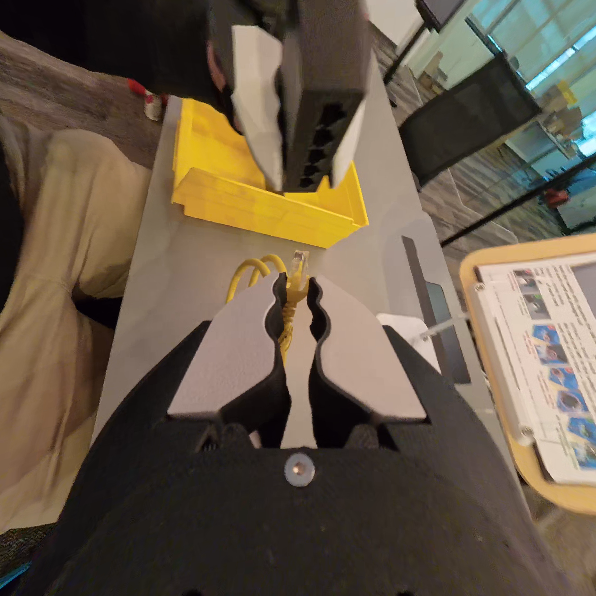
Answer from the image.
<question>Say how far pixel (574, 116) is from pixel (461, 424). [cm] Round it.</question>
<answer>That's roughly 712 centimeters.</answer>
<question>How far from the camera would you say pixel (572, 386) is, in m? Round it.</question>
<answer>About 0.31 meters from the camera.</answer>
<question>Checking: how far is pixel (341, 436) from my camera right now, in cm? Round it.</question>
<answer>That's 35 centimeters.</answer>
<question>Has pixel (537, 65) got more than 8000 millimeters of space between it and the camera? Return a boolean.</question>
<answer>False</answer>
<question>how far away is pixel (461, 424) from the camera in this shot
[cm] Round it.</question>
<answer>The depth is 6 centimeters.</answer>
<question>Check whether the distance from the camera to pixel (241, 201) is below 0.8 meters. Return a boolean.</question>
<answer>True</answer>
